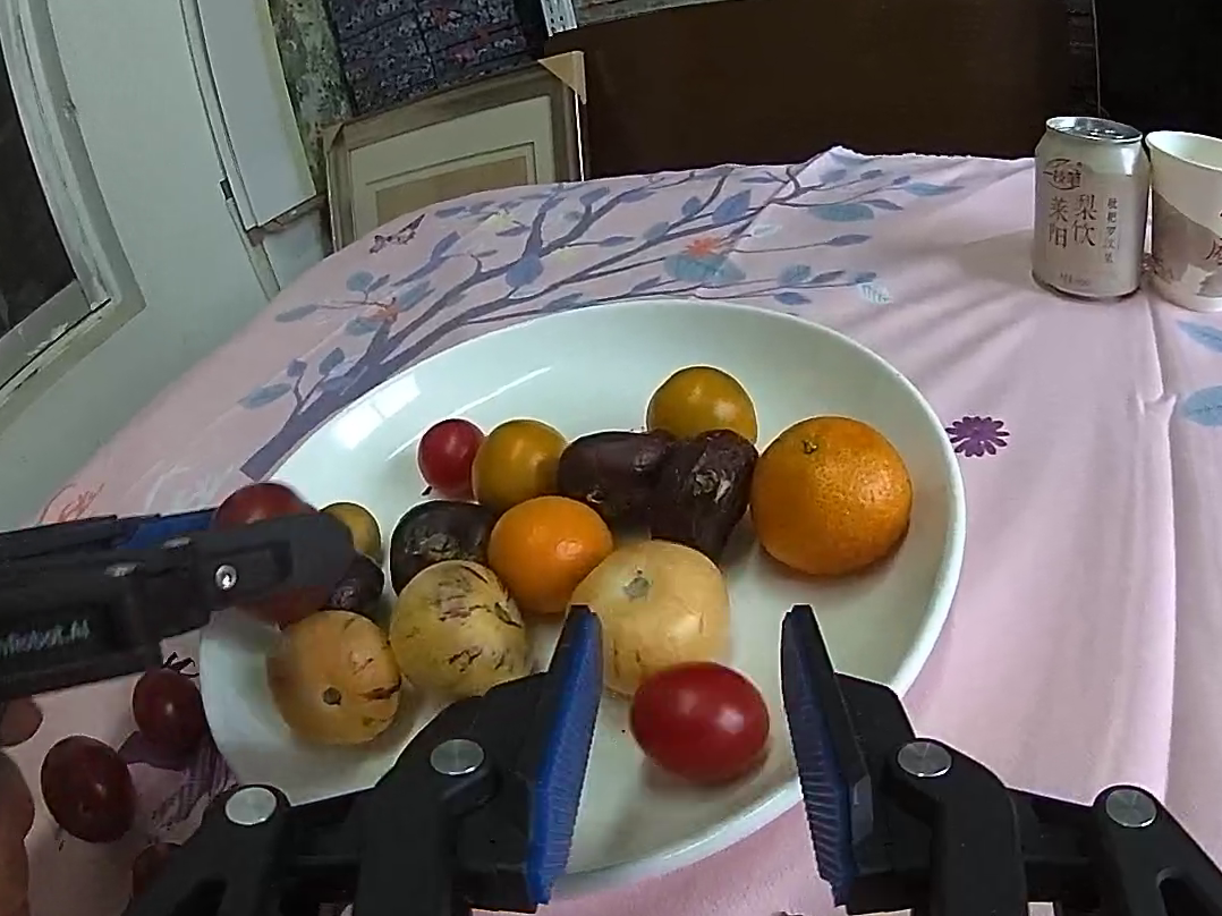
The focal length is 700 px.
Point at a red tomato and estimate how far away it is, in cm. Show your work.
Location: (698, 719)
Opposite edges: (631, 723), (769, 723)
Apparent size = 769 - 631 = 138 px
Actual size ≈ 3.2 cm
Distance from the camera = focal length · actual size / apparent size = 700 · 3.2 / 138 = 16.2 cm
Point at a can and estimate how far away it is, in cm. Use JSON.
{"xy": [1088, 161], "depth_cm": 28.5}
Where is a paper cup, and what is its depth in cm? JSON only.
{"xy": [1202, 181], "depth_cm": 25.6}
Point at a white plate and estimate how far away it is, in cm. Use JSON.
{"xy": [585, 371], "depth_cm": 30.9}
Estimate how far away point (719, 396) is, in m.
0.236
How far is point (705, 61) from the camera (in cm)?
104.7
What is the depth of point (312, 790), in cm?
15.2
